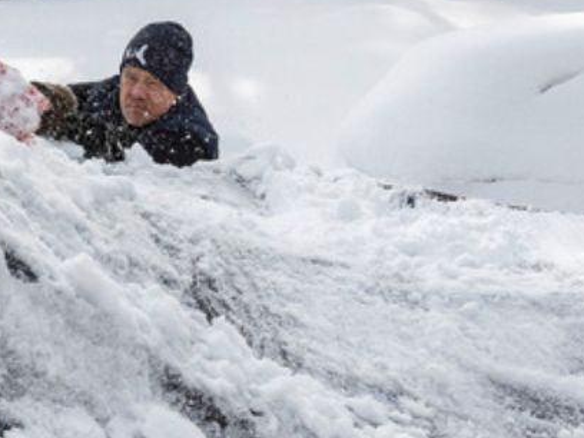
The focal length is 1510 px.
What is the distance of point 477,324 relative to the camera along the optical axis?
2.46 m

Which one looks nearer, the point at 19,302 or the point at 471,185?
the point at 19,302

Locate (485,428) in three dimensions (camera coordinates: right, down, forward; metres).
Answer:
(0.28, 0.30, 2.16)

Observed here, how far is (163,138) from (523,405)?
249 cm

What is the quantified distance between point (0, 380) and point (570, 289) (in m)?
1.22

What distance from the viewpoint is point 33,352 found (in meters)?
1.79

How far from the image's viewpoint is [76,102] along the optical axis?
4.20 meters

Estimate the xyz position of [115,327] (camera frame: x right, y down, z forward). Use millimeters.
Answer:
(-223, 136, 1897)

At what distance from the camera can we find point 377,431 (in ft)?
6.74

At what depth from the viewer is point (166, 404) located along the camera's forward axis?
188cm

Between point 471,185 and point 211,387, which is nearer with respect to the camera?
point 211,387

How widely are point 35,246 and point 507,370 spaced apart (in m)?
0.80

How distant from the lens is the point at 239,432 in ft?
6.34

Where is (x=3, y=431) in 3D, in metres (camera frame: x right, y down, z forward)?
(-0.32, 0.24, 1.68)

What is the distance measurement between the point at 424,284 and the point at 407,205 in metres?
0.90

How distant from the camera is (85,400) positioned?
1.80m

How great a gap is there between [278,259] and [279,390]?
0.54 m

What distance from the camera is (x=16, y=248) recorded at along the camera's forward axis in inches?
73.9

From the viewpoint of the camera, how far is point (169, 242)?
89.7 inches

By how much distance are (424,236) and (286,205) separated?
0.45 m
